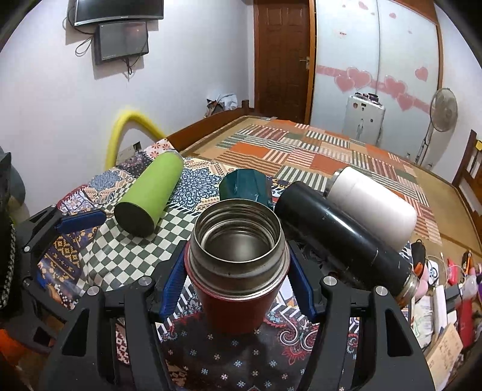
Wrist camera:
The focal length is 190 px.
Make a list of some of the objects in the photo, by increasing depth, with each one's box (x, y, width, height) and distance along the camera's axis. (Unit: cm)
- white bottle: [324, 167, 93, 85]; 16.8 cm
- black thermos bottle: [274, 182, 144, 125]; 19.3 cm
- green tumbler: [114, 151, 69, 86]; 21.8 cm
- green tumbler: [219, 169, 55, 41]; 22.7 cm
- yellow tube: [105, 110, 61, 60]; 104.5 cm
- white suitcase: [342, 93, 43, 53]; 122.4 cm

